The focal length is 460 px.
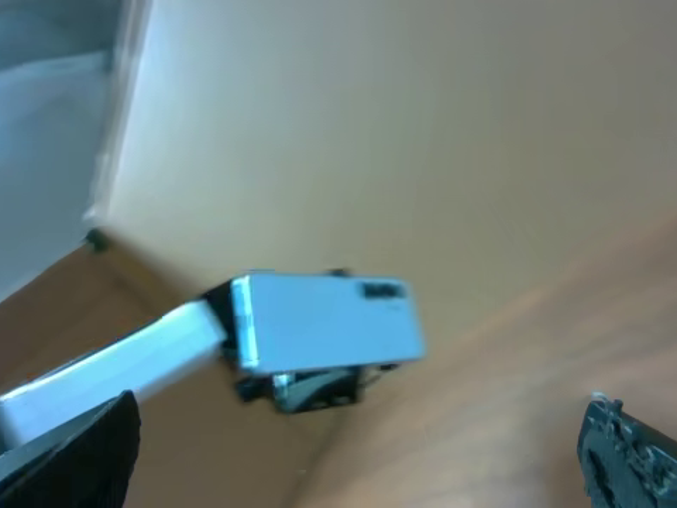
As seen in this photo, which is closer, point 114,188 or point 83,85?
point 114,188

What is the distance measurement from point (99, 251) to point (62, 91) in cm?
119.2

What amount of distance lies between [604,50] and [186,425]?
0.986m

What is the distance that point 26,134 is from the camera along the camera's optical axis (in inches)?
69.11

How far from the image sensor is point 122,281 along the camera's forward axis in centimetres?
110.9

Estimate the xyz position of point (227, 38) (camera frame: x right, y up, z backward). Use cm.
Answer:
(-16.4, 32.0, -68.5)

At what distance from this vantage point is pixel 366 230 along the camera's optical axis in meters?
0.785

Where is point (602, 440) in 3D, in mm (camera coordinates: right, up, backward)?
(50, -35, -84)

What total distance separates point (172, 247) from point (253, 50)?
565mm

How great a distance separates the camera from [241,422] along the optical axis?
1039mm

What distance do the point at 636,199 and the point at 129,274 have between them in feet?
3.460

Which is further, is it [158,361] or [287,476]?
[287,476]

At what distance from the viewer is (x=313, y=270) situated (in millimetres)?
906

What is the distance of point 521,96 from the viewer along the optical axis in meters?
0.544

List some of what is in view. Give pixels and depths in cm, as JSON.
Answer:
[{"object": "blue smartphone", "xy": [323, 325], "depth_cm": 33.0}]

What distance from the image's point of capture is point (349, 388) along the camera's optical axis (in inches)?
14.50

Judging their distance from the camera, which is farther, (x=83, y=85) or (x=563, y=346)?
(x=83, y=85)

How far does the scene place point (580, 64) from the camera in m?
0.495
